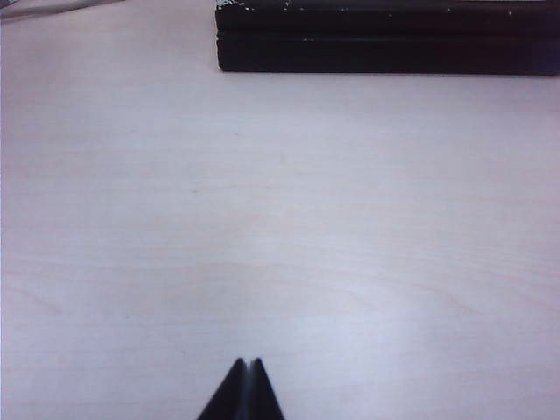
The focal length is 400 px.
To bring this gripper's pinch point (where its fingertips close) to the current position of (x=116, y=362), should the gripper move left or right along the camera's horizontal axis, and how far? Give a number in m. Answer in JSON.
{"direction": "left", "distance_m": 0.066}

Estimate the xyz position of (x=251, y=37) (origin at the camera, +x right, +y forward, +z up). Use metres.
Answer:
(-0.027, 0.327, 0.141)

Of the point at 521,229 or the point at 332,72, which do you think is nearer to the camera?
the point at 521,229

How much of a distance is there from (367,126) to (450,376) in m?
0.183

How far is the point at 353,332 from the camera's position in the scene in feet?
0.622

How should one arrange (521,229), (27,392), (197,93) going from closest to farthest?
(27,392) < (521,229) < (197,93)

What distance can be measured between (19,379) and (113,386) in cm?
4.2

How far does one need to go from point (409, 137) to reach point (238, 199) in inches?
5.29

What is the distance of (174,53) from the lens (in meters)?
0.367

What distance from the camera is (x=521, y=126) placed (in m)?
0.301

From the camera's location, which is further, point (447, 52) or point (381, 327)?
point (447, 52)

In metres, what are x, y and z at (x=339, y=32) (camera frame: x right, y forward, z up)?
(0.046, 0.332, 0.146)

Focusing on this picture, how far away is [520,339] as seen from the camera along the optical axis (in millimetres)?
189

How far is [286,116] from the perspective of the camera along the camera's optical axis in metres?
0.305

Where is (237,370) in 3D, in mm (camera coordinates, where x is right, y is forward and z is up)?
(-20, 166, -67)

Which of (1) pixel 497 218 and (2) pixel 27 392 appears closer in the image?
(2) pixel 27 392

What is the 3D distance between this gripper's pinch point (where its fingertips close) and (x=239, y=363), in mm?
90

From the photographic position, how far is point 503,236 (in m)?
0.230

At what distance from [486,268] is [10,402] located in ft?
0.770

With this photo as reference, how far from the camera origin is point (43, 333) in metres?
0.187

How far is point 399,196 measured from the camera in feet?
0.822

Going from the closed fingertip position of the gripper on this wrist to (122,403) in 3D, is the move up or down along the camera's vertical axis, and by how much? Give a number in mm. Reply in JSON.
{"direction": "down", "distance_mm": 44}

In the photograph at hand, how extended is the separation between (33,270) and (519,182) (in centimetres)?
29.3

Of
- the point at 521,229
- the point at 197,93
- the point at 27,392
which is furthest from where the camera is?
the point at 197,93

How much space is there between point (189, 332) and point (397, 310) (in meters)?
0.102

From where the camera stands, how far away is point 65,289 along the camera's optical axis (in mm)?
203

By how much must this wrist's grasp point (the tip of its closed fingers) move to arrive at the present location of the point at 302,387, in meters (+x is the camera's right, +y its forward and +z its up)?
(0.016, 0.077, -0.040)
